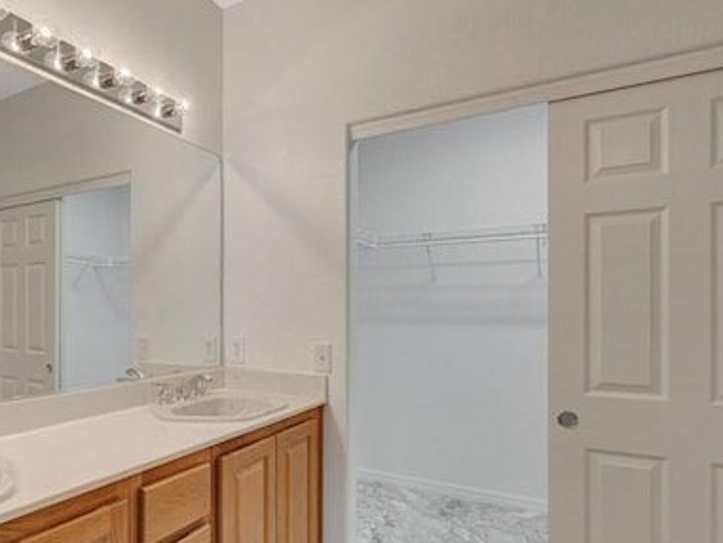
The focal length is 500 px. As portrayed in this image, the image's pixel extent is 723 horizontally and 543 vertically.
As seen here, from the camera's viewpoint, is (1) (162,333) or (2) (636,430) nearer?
(2) (636,430)

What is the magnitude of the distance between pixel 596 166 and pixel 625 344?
585 millimetres

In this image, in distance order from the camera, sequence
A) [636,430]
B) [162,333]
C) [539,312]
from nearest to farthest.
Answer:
[636,430], [162,333], [539,312]

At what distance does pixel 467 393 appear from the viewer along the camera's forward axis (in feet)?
11.1

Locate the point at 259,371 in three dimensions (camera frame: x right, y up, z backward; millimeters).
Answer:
(-474, -456, -2199)

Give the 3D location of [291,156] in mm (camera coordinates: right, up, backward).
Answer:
(-327, 501, -2237)

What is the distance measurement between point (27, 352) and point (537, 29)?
2028 millimetres

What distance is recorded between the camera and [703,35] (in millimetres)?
1718

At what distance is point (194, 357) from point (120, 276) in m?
0.51

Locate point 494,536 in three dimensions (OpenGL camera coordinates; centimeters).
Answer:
(71, -147, -282)

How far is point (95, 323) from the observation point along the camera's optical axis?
1.74m

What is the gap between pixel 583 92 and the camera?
6.03ft

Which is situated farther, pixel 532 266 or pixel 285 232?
pixel 532 266

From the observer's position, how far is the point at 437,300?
3489 millimetres

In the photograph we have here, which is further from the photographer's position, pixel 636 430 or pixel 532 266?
pixel 532 266

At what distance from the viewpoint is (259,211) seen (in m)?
2.27

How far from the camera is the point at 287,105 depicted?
7.45 ft

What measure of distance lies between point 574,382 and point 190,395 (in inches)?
56.8

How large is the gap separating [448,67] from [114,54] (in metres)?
1.26

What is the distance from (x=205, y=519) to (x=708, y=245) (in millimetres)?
1686

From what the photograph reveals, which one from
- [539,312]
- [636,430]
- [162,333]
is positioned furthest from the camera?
[539,312]

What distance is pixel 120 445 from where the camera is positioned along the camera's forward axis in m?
1.31

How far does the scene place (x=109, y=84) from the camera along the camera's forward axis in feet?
5.80
